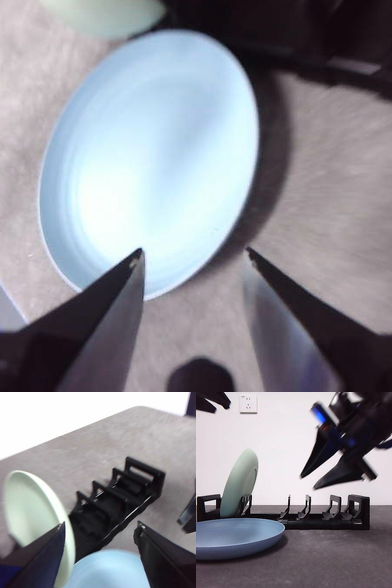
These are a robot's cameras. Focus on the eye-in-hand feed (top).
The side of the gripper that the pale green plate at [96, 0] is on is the left.
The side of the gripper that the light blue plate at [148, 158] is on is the left.
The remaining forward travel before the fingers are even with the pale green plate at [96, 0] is 158 mm.
